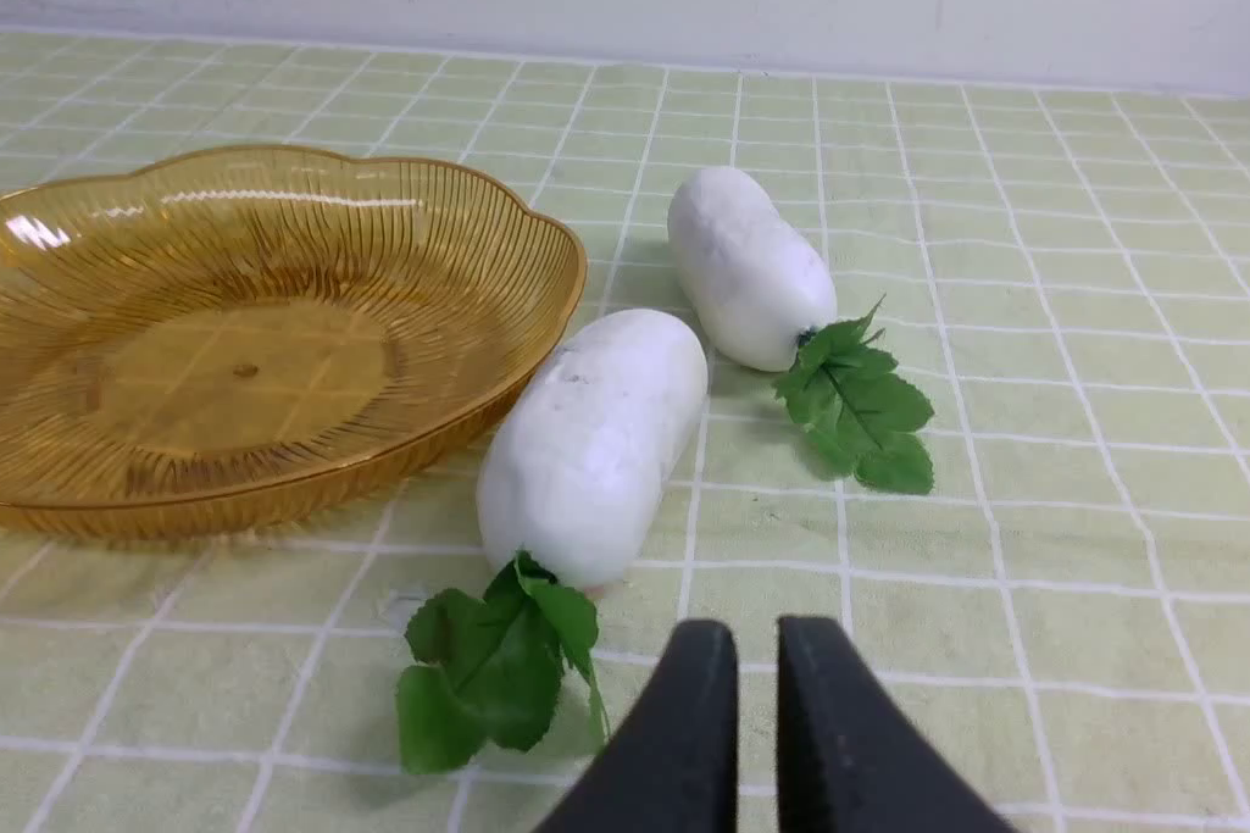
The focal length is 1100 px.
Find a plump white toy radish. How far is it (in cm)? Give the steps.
Pixel: (753, 270)
Edge pixels: (697, 308), (793, 227)
Size in pixels = √((793 − 697)² + (308 − 227)²) = 126 px
Actual size ≈ 4.7 cm
Depth = focal length × actual size / size in pixels = 1100 × 4.7 / 126 = 41.0 cm
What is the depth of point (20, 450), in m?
0.369
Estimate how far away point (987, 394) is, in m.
0.427
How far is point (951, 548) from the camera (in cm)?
35.3
